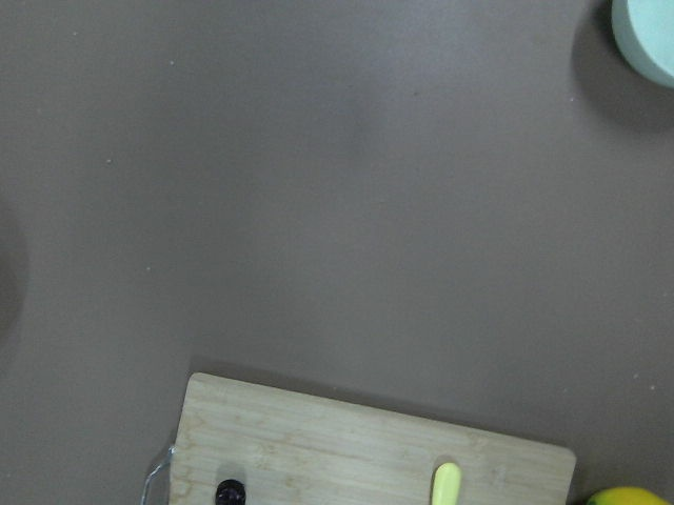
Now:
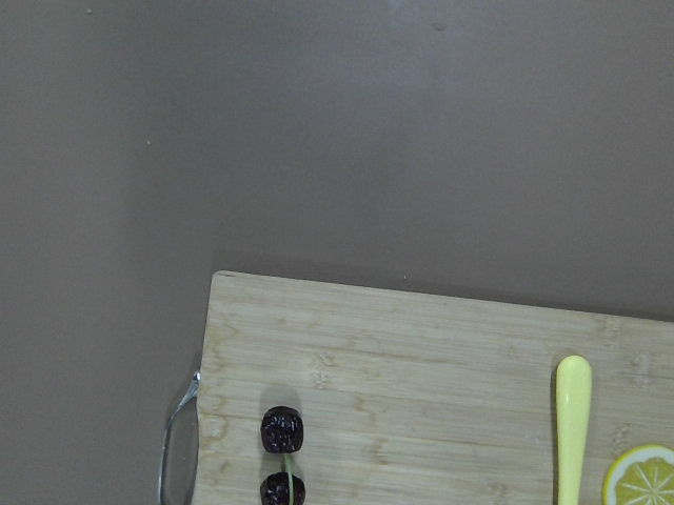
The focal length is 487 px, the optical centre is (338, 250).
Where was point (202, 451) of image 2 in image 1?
[172, 503]
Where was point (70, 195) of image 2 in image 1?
[84, 303]
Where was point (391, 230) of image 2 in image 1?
[328, 352]
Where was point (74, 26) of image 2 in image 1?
[95, 172]
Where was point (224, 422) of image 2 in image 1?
[189, 485]
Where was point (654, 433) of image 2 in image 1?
out of view
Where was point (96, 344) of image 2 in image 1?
[97, 417]
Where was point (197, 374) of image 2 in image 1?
[172, 448]
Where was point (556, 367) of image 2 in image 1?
[436, 469]
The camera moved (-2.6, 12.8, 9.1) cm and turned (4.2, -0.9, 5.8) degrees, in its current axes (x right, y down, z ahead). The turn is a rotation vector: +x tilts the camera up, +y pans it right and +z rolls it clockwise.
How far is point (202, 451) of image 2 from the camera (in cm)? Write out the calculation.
In image 1: (172, 503)
Lens distortion: small
Corrected for the turn = (172, 503) rotated by (-4.2, 0.9, -5.8) degrees = (203, 565)
Shift in y = 565 - 451 = 114 px
Pixels from centre = 565 - 250 = 315 px
Depth = (focal length * move down - pixels from centre * move ahead) / shift = (487 * 12.8 - 315 * 9.1) / 114 = (6233.6 - 2866.5) / 114 = 3367.1 / 114 = 29.5 cm
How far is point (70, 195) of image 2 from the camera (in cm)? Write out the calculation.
In image 1: (84, 303)
Lens distortion: small
Corrected for the turn = (84, 303) rotated by (-4.2, 0.9, -5.8) degrees = (99, 364)
Shift in y = 364 - 195 = 169 px
Pixels from centre = 364 - 250 = 114 px
Depth = (focal length * move down - pixels from centre * move ahead) / shift = (487 * 12.8 - 114 * 9.1) / 169 = (6233.6 - 1037.4) / 169 = 5196.2 / 169 = 30.7 cm
